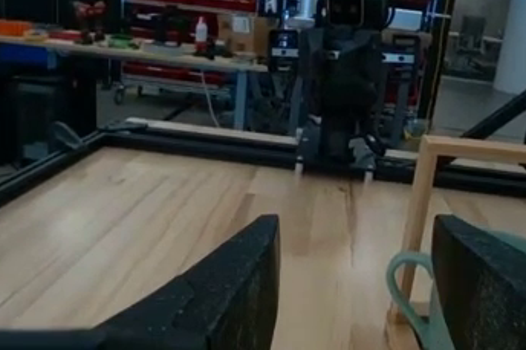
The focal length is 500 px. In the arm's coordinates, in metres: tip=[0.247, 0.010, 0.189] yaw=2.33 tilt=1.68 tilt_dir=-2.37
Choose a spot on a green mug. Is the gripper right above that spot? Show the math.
Green mug: at (430, 329)
Going straight down, the gripper lands: below the image
Offset right in the image ≈ 0.091 m
Offset up in the image ≈ 0.217 m
Image right, in the arm's axes = (cos(yaw), sin(yaw)) = (cos(2.33), sin(2.33)) = (-0.688, 0.725)
Image up, in the arm's axes = (-sin(yaw), cos(yaw)) = (-0.725, -0.688)
Move = offset right * image right + offset up * image up = 0.091 * (-0.688, 0.725) + 0.217 * (-0.725, -0.688) = (-0.220, -0.083) m
Goal = tip + move = (0.247, 0.010) + (-0.220, -0.083) = (0.027, -0.073) m
Length of the move = sqrt((-0.220)^2 + (-0.083)^2) = 0.235 m
Lined up (within 0.02 m)? 0.235 >= 0.02, so no
